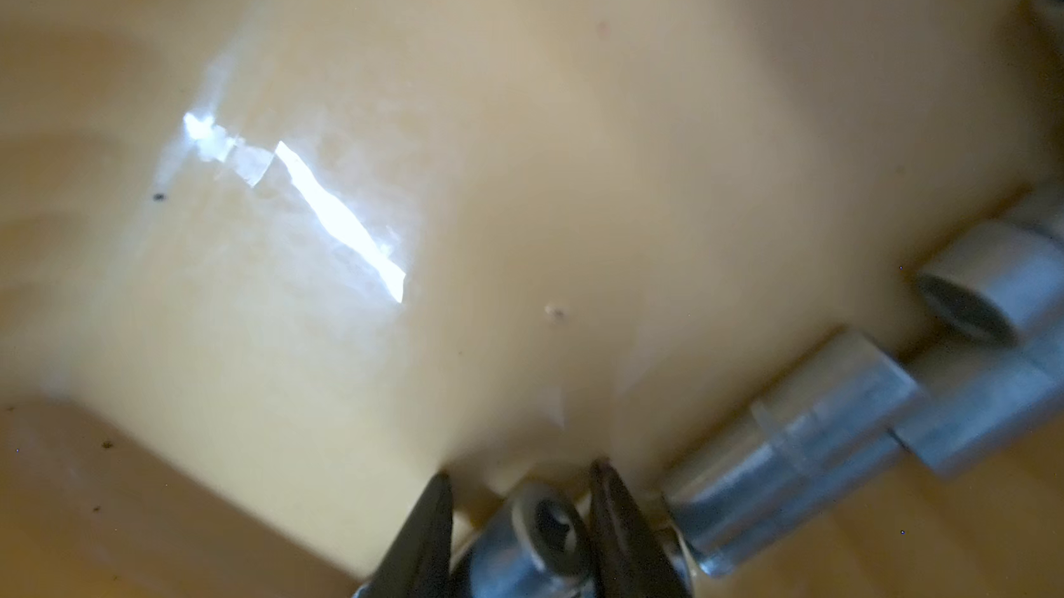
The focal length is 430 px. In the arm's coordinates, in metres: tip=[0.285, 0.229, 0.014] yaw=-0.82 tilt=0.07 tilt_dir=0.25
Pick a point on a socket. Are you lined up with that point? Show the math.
Socket: at (536, 544)
Where the gripper would land: (533, 498)
Offset right in the picture ≈ 0.000 m
Offset up in the picture ≈ 0.008 m (as if seen from straight overhead; perspective puts the point's pixel below the landing spot)
Picture right, in the arm's axes = (cos(yaw), sin(yaw)) = (cos(-0.82), sin(-0.82)) = (0.682, -0.731)
Picture up, in the arm's axes = (-sin(yaw), cos(yaw)) = (0.731, 0.682)
Move = offset right × picture right + offset up × picture up = 0.000 × (0.682, -0.731) + 0.008 × (0.731, 0.682) = (0.006, 0.005) m
New position = tip + move = (0.285, 0.229) + (0.006, 0.005) = (0.291, 0.234) m
Distance to move = √(0.006² + 0.005²) = 0.008 m
Lined up (within 0.02 m)? 0.008 < 0.02, so yes
